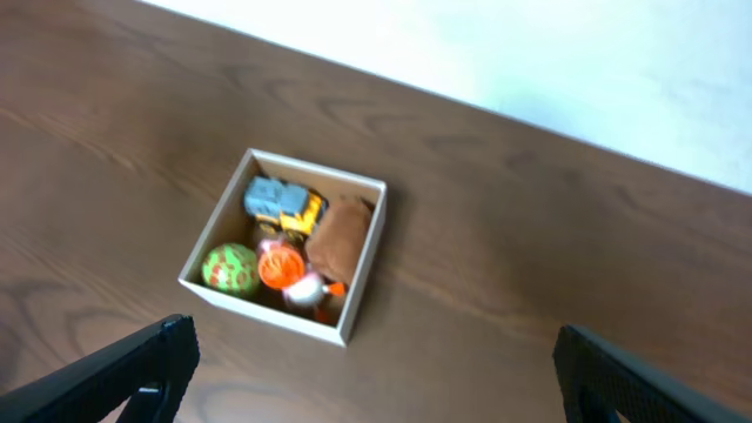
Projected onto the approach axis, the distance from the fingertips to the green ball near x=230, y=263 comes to 11.4 inches.
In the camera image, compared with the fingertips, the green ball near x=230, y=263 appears higher.
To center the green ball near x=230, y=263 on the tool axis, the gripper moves 6.3 inches to the left and 6.3 inches down.
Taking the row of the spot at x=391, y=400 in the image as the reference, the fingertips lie above it.
